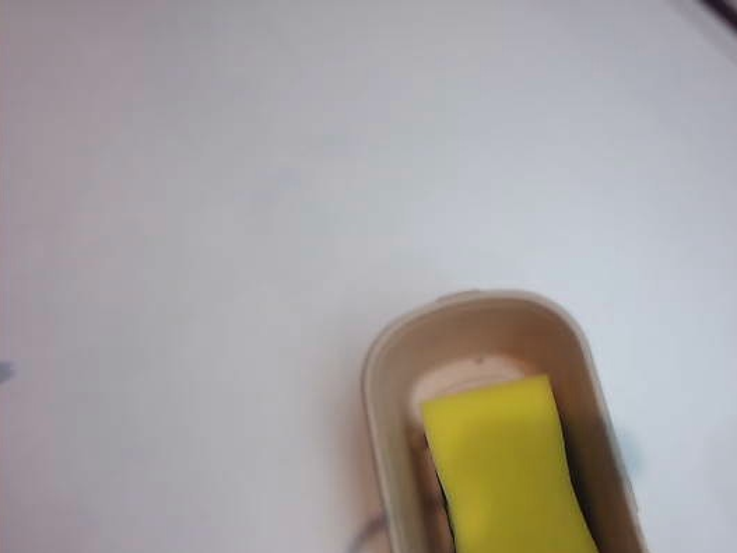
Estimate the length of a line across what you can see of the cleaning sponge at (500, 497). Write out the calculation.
Physical size ≈ 6.0 cm
Edges: (449, 510), (570, 481)
Size in the image = √((570 − 449)² + (510 − 481)²) = 124 px
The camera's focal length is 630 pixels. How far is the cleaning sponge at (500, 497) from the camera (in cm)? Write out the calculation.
Distance = focal length × physical size ÷ size in the image = 630 × 6.0 ÷ 124 = 30.5 cm
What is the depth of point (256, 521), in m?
0.347
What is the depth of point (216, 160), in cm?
42.5
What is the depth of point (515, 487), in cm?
30.6
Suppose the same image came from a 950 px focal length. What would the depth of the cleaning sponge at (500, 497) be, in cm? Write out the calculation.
Distance = focal length × physical size ÷ size in the image = 950 × 6.0 ÷ 124 = 46.0 cm
